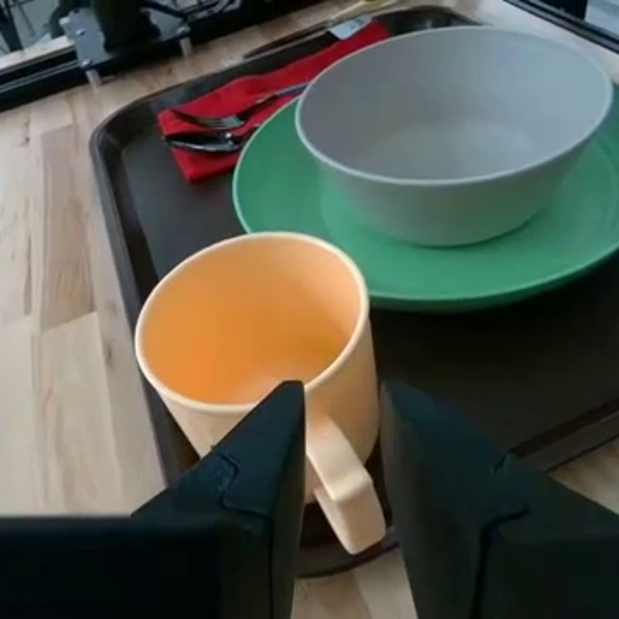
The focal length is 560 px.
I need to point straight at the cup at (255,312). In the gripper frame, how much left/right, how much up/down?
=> 31 millimetres left and 29 millimetres down
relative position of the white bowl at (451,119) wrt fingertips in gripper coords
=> 95 millimetres right, 51 millimetres up and 319 millimetres forward
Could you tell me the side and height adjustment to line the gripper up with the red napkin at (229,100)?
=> 75 millimetres left and 66 millimetres up
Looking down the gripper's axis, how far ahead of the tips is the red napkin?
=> About 437 millimetres
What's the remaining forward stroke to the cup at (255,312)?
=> About 140 millimetres
